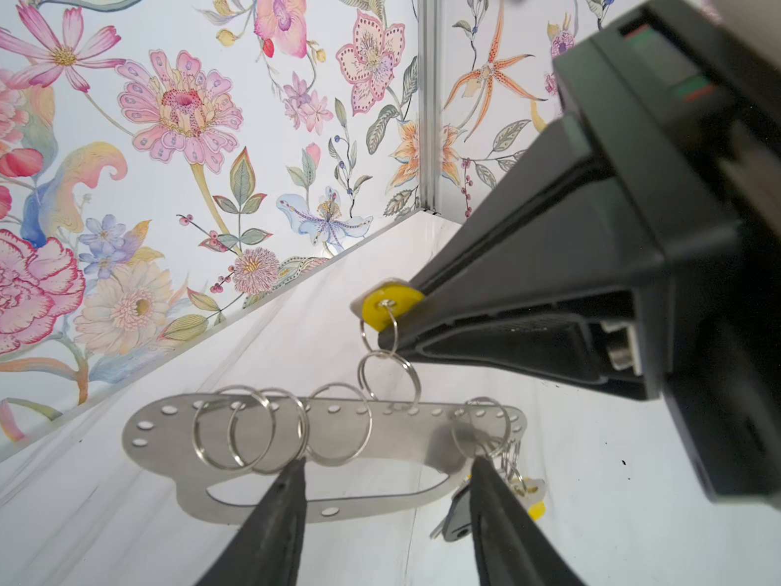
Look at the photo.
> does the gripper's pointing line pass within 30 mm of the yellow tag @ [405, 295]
no
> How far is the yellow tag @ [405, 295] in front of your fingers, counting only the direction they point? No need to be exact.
~28 mm
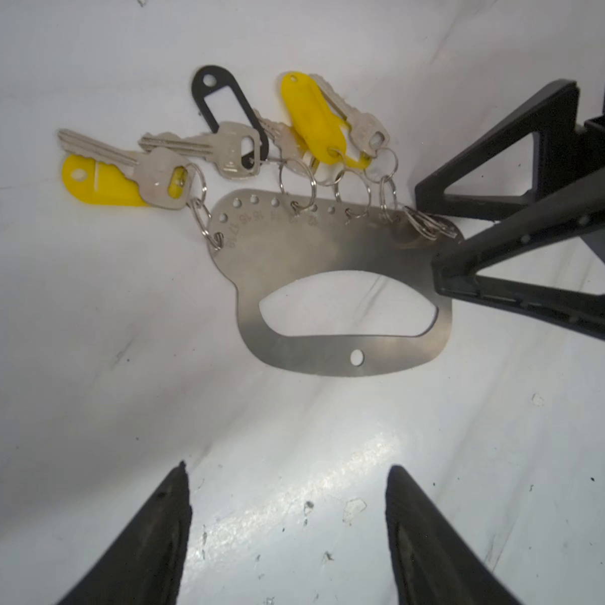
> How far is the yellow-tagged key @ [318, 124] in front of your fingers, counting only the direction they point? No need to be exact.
~134 mm
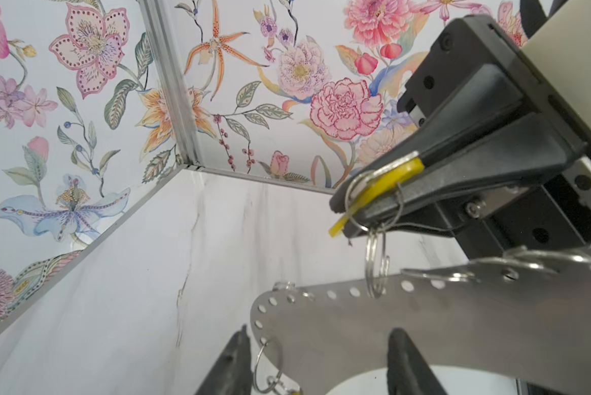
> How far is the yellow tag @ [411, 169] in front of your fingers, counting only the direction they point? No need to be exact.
~30 mm
